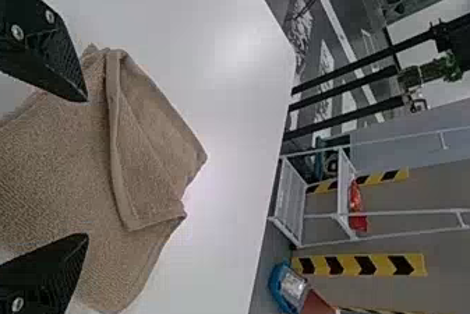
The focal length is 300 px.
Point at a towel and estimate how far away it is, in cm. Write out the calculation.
Pixel: (77, 168)
Edges: (13, 113), (175, 227)
Size in the image = √((175 − 13)² + (227 − 113)²) = 198 px
True size ≈ 18.2 cm
Depth = focal length × true size / size in the image = 300 × 18.2 / 198 = 27.6 cm
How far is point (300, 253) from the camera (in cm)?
215.2
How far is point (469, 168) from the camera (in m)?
1.799
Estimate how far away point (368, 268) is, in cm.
183.2
